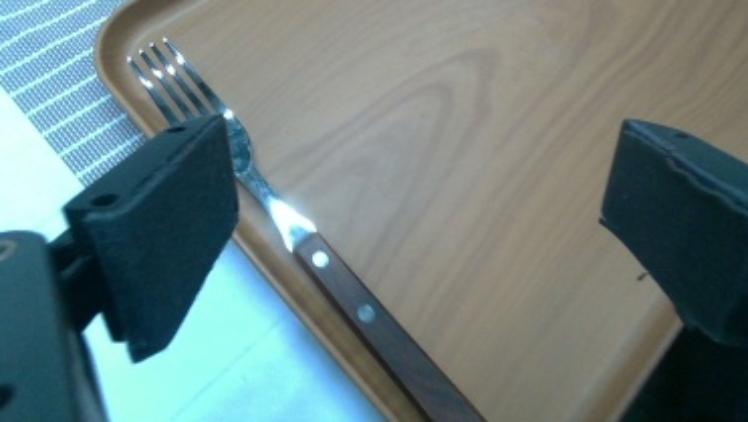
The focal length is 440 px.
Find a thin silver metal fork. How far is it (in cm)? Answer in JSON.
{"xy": [190, 101], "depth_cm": 19.3}
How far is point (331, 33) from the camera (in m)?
0.217
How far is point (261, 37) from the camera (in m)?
0.211
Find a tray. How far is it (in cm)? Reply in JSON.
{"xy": [430, 67], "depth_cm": 21.7}
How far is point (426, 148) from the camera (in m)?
0.201
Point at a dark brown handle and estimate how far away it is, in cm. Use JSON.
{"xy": [424, 384], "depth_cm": 15.9}
